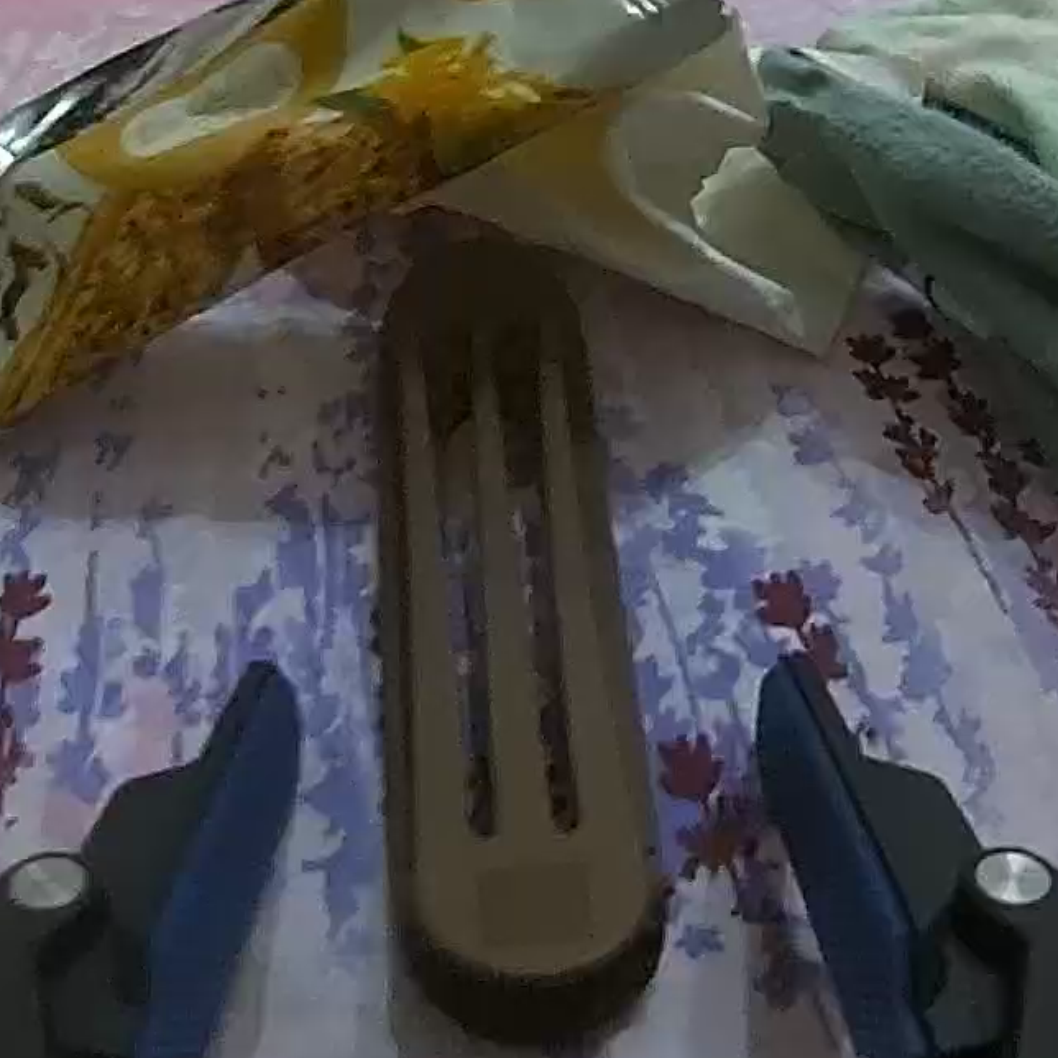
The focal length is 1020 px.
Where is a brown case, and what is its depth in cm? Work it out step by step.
Location: (513, 625)
Endpoints: (376, 650), (627, 635)
Size in the image = √((627 - 376)² + (650 - 635)²) = 251 px
Real size ≈ 3.2 cm
Depth = focal length × real size / size in the image = 1020 × 3.2 / 251 = 13.0 cm
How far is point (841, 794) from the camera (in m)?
0.091
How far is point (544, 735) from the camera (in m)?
0.119
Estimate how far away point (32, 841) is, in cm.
11.3
